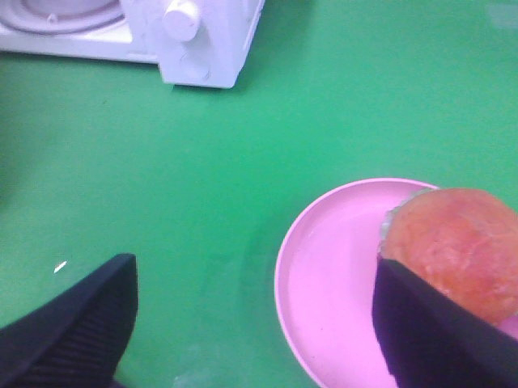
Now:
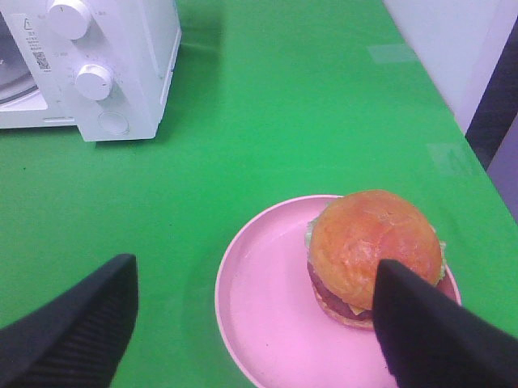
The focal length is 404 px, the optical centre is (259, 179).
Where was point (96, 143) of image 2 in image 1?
[174, 86]
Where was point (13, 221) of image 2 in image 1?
[90, 155]
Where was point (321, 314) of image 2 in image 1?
hidden
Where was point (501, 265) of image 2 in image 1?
out of view
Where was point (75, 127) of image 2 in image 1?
[156, 65]
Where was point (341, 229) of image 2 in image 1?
[429, 231]
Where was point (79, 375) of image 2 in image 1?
on the gripper
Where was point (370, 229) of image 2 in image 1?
[464, 238]
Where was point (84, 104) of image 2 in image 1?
[167, 45]
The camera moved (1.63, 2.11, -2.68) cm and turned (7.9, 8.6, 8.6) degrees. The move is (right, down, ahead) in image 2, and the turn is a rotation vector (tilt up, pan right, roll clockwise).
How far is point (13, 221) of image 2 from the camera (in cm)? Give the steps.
Match in image 1: (90, 155)
Lens distortion: small
Corrected for the turn = (90, 155) rotated by (-7.9, -8.6, -8.6) degrees = (15, 244)
Parallax in y = 244 − 221 = 23 px
Pixels from centre = 244 − 179 = 65 px
Depth = (focal length × move down − pixels from centre × move ahead) ÷ parallax = (404 × 2.11 − 65 × (-2.68)) ÷ 23 = (852.44 − (-174.2)) ÷ 23 = 1026.64 ÷ 23 = 44.6 cm
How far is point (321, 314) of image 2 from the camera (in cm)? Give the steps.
Match in image 1: hidden, so can't triangulate
Depth by eye ≈ 35.8 cm
